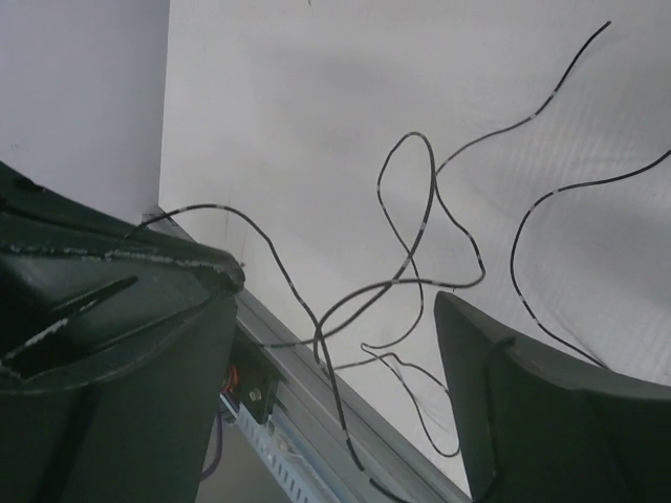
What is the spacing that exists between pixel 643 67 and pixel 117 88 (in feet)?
2.045

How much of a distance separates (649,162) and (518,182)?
0.057 m

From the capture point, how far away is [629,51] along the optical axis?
0.591 feet

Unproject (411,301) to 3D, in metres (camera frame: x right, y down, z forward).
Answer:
(0.049, 0.033, 0.274)

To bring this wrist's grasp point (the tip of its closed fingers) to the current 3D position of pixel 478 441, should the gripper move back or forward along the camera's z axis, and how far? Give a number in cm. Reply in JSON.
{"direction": "back", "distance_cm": 4.6}

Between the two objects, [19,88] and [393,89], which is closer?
[393,89]

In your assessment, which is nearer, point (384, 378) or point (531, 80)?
point (531, 80)

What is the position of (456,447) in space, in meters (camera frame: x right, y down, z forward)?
(0.075, 0.126, 0.259)

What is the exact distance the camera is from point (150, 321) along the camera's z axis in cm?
14.5

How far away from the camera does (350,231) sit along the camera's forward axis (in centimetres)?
31.0

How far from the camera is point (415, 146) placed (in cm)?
26.2

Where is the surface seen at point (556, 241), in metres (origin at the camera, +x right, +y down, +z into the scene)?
(0.111, -0.005, 0.207)

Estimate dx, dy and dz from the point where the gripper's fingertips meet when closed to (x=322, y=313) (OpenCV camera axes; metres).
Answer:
(-0.013, 0.035, 0.192)

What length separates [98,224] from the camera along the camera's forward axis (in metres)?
0.129

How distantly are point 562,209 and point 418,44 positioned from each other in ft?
0.444

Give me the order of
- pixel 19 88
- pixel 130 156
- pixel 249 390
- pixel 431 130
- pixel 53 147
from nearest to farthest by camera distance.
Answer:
pixel 431 130 → pixel 249 390 → pixel 19 88 → pixel 53 147 → pixel 130 156

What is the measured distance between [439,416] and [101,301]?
0.216 m

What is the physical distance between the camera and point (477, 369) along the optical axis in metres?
0.104

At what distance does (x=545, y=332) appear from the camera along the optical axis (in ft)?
0.703

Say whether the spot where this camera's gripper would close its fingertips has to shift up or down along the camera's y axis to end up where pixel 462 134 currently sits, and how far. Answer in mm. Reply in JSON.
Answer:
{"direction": "up", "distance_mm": 86}

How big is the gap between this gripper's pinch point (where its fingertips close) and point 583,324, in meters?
0.135

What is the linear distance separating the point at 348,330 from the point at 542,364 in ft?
0.802

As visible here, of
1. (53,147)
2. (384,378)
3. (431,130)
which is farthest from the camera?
(53,147)

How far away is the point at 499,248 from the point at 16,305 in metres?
0.220

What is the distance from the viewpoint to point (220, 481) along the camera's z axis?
523mm

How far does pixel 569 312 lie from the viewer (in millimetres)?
205

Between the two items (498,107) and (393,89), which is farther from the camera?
(393,89)
